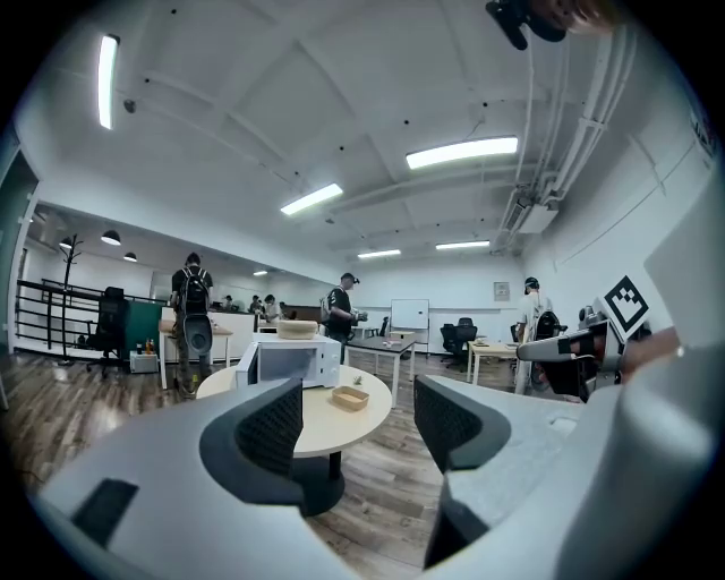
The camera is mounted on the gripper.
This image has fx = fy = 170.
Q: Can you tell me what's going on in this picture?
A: A wide, fisheye view from between two gripper jaws shows a bright workshop-like room with a wood-look floor, several desks and a few people standing and working.
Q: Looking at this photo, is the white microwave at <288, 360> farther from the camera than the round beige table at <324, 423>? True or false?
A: True
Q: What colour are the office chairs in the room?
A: Black
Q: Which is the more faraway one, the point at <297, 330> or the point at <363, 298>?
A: Depth comparison of the point at <297, 330> and the point at <363, 298>: the farther is the point at <363, 298>.
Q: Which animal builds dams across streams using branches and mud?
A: The beaver
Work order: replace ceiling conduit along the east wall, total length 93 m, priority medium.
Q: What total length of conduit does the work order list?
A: 93 m
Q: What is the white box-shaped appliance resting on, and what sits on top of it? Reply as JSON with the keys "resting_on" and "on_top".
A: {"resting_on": "round table", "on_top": "round beige container"}
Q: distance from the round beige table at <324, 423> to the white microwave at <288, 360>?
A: distance from the round beige table at <324, 423> to the white microwave at <288, 360> is roughly 0.38m
